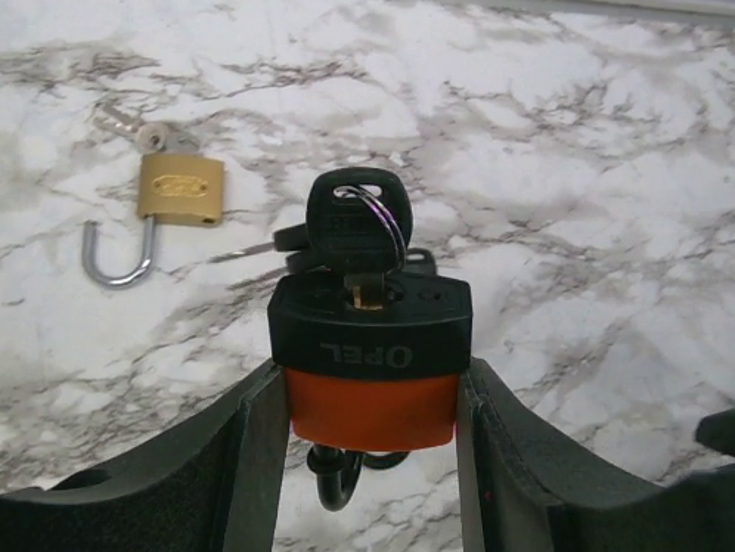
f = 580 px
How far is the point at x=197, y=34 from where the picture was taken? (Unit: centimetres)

41.0 cm

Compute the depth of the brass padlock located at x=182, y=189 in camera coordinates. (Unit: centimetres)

35.1 cm

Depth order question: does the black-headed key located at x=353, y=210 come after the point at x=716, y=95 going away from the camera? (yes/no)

no

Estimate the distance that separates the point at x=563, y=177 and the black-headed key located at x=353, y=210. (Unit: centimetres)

35.9 cm

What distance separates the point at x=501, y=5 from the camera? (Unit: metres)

0.491 m

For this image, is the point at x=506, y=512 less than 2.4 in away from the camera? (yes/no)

no

